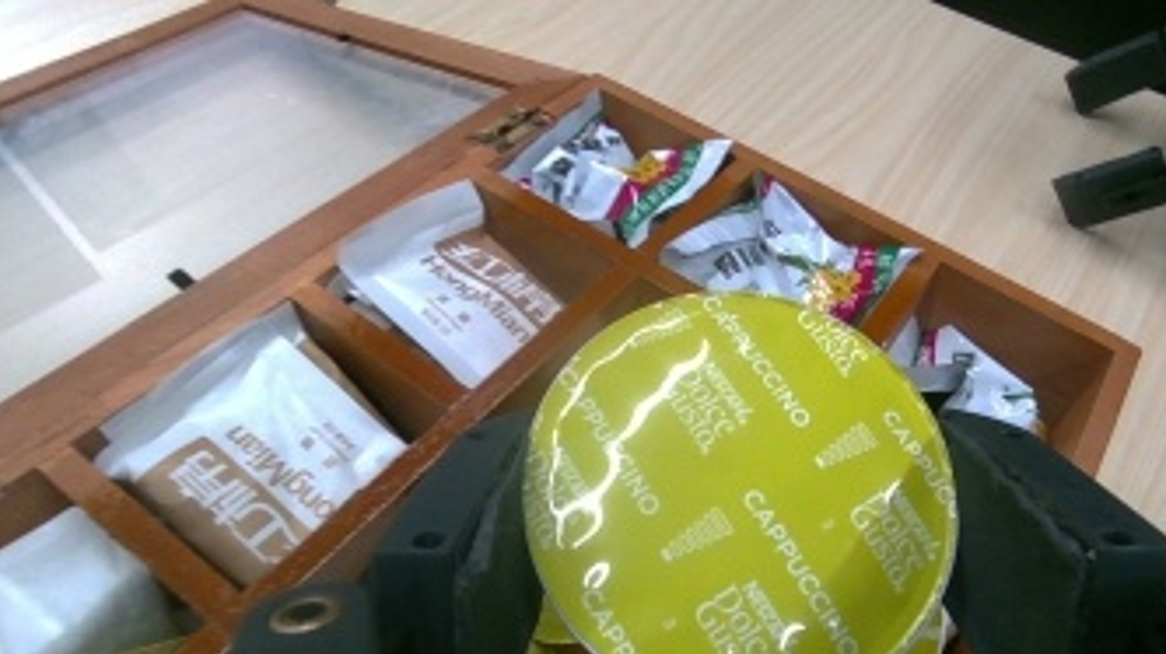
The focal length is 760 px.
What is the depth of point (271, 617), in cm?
6.5
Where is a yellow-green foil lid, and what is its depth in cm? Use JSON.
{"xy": [740, 484], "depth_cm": 8.9}
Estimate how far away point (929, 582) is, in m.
0.087
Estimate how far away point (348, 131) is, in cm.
28.2
